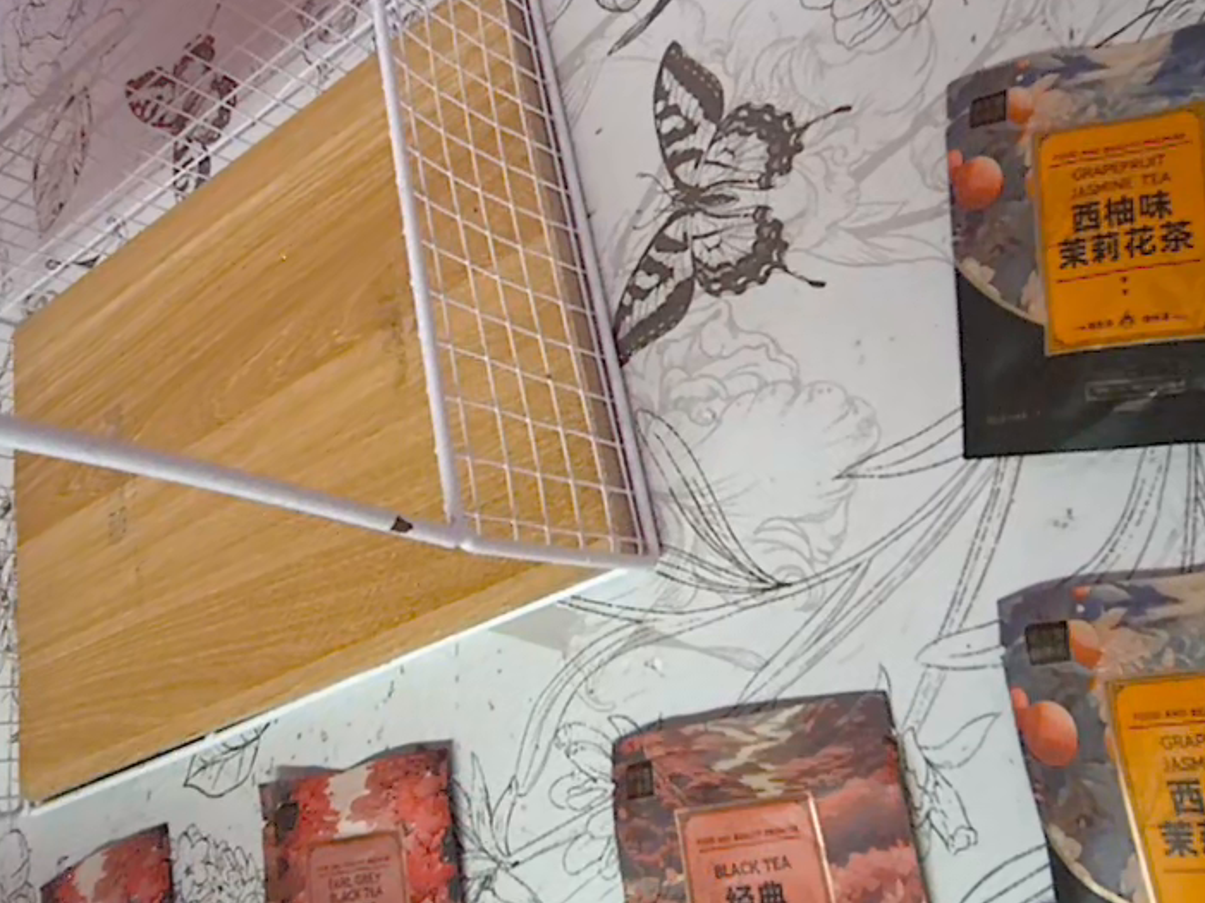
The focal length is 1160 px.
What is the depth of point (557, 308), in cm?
33.0
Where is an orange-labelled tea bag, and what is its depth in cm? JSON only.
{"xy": [1150, 248], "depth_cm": 25.2}
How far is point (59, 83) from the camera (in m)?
0.558
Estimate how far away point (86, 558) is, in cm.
44.8
